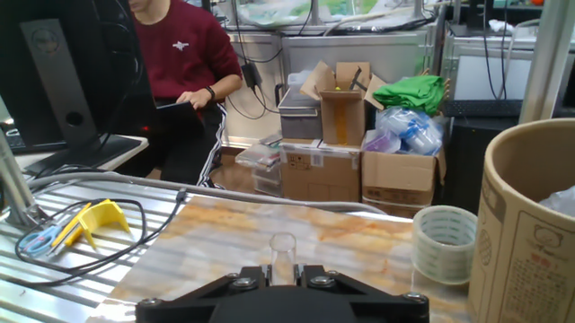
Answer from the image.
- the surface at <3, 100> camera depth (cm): 109
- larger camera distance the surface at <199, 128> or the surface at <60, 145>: surface at <199, 128>
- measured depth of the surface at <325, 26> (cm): 202
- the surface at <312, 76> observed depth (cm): 182
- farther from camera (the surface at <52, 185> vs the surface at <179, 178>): surface at <179, 178>
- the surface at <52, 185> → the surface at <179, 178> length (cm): 61
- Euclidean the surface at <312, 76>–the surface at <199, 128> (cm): 59
